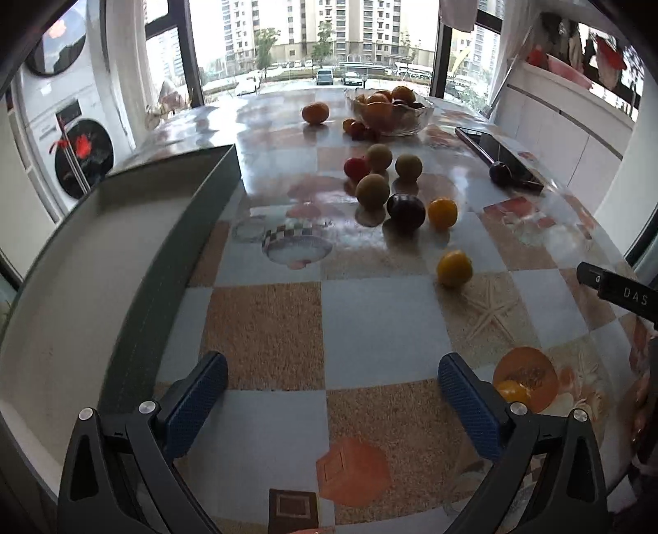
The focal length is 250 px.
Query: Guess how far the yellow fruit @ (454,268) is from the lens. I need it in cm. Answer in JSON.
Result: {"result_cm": 12.8}
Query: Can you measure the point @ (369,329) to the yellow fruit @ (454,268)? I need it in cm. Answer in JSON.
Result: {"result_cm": 5.7}
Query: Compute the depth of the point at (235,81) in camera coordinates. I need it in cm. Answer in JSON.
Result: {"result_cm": 202.2}
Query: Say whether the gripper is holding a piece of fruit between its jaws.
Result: No, it's not holding any.
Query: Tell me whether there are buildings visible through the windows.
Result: Yes, there are.
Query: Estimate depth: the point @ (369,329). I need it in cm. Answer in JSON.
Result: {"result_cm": 12.4}
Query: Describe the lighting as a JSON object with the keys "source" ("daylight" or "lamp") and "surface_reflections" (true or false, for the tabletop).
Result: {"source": "daylight", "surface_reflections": true}
